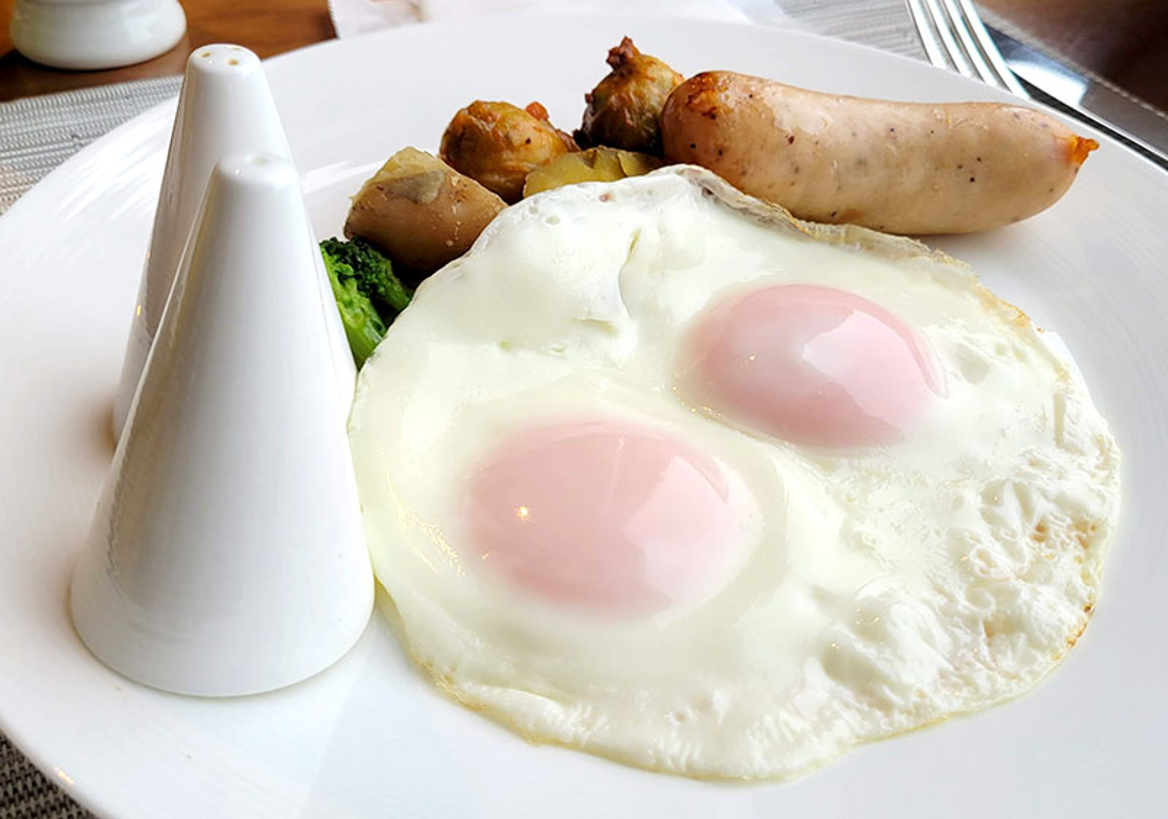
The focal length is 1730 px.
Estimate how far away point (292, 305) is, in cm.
25.1
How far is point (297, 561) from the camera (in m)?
0.261
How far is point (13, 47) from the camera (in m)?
0.440
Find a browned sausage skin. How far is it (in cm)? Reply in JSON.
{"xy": [872, 154], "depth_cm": 36.5}
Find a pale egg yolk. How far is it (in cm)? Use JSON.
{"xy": [606, 517], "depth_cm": 29.3}
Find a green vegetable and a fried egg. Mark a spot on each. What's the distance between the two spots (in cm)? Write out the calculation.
Green vegetable: pixel (362, 292), depth ≈ 33.3 cm
Fried egg: pixel (724, 482), depth ≈ 30.5 cm
Gap across the image ≈ 7.6 cm
Depth gap = 33.3 - 30.5 = 2.8 cm
Total distance = √(gap across the image² + depth gap²) = √(7.6² + 2.8²) = 8.1 cm
